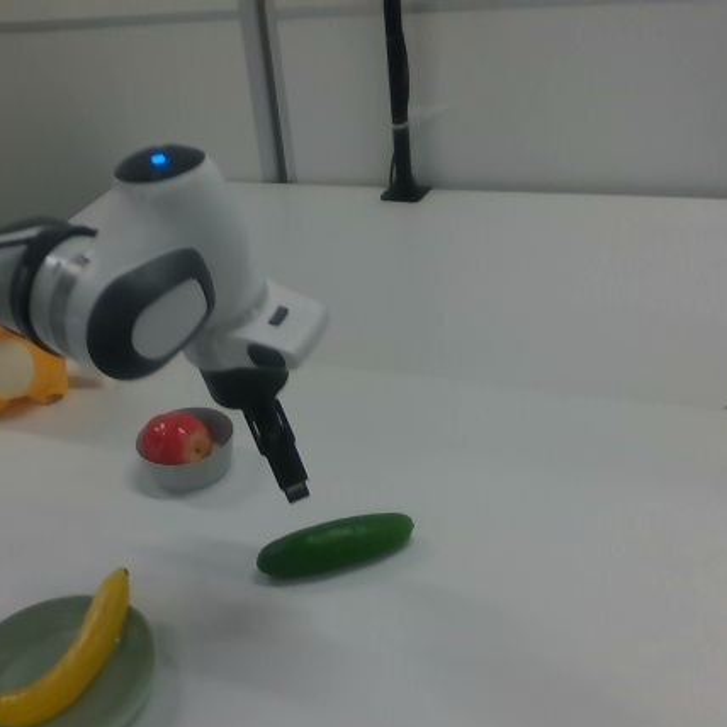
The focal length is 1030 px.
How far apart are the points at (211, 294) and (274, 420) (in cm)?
15.8
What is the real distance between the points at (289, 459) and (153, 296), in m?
0.224
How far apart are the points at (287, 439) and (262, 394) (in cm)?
4.4
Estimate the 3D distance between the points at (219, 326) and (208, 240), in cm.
7.9
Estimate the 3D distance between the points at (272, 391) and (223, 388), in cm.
4.3
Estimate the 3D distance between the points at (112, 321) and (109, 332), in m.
0.008
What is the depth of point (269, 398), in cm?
88.9
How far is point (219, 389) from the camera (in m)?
0.882
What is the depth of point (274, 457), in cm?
88.6
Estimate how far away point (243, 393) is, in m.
0.878
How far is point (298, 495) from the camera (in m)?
0.944
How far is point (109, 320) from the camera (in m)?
0.728
